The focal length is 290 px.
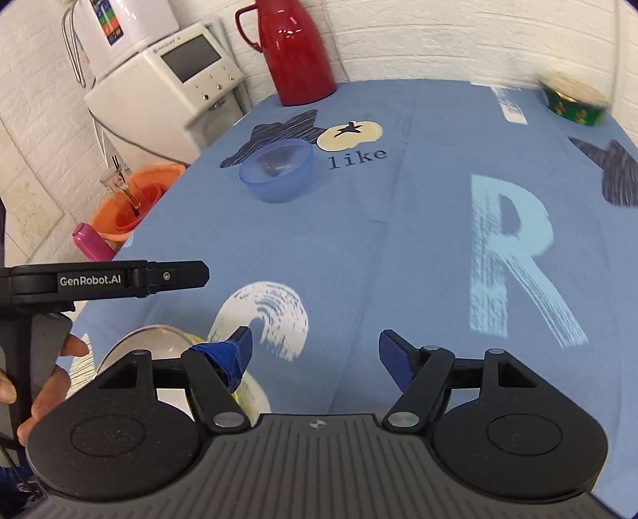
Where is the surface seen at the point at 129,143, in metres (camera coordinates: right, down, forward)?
(-0.588, -0.363, 0.738)

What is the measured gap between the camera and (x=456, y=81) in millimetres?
523

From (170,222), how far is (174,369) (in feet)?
1.363

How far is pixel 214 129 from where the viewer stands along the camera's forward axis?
725 millimetres

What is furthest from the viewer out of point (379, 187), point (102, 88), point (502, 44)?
point (102, 88)

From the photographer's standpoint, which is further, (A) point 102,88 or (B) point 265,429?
(A) point 102,88

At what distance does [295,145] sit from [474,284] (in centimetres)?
29.3

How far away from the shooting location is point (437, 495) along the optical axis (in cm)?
3.4

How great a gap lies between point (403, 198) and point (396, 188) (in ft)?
0.070

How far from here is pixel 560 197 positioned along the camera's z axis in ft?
0.864

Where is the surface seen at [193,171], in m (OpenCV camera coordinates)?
(-0.242, -0.172, 0.525)

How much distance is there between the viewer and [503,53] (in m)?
0.426

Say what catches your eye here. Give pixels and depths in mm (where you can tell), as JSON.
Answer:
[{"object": "green patterned tin", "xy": [574, 102]}, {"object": "white appliance", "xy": [168, 80], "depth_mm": 521}]

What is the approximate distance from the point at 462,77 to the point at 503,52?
0.121 m

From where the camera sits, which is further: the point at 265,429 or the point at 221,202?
the point at 221,202

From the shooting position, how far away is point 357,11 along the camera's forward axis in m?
0.481

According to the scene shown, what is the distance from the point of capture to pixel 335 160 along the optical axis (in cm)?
41.1

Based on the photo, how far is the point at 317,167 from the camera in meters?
0.412
